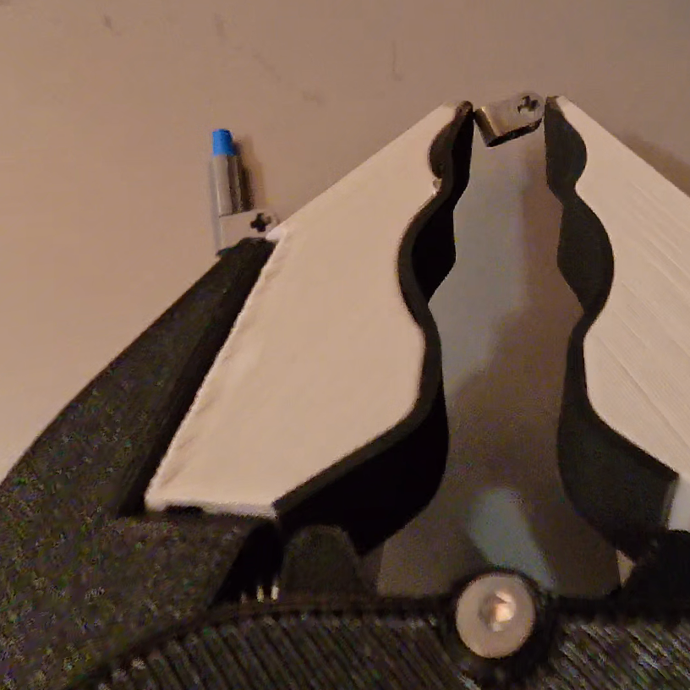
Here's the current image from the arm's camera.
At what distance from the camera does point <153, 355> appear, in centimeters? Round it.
The camera is 9 centimeters from point <153, 355>.
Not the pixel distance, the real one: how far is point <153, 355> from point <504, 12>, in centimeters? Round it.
I get 14 centimeters.
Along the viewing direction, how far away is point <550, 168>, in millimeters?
It's roughly 118 millimeters from the lens.
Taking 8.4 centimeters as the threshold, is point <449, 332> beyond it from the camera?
Yes
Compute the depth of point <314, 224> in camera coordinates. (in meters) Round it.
About 0.10 meters.
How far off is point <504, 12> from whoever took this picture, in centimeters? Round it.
Roughly 17 centimeters from the viewpoint.
